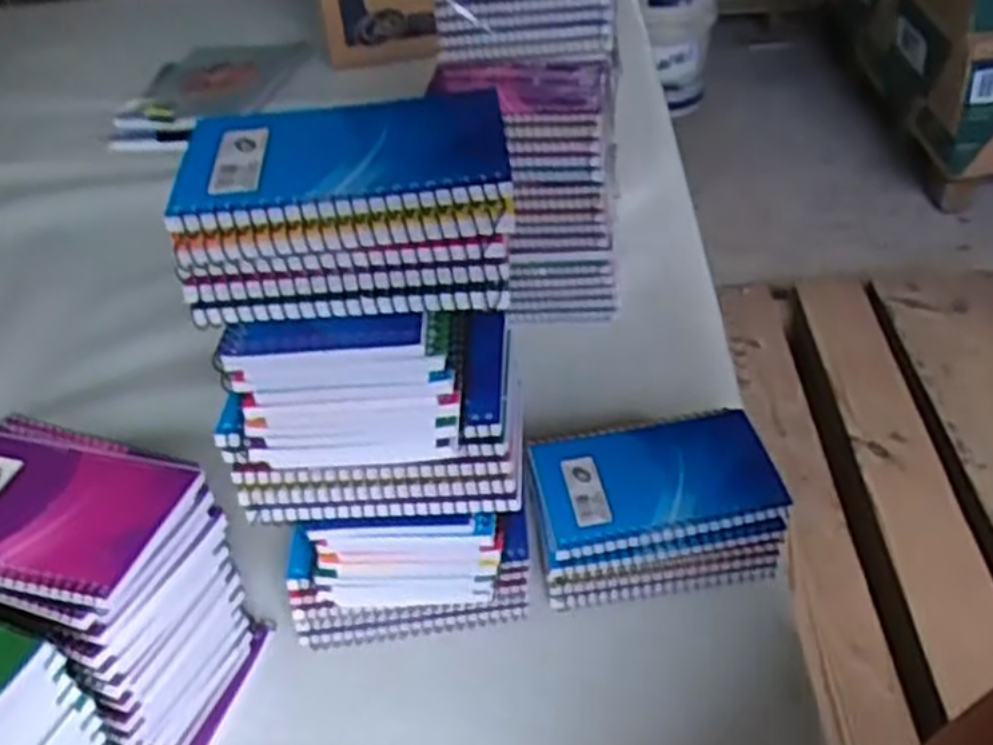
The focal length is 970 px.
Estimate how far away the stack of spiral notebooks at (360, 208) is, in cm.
40.2
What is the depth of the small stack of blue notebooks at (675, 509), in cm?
56.4
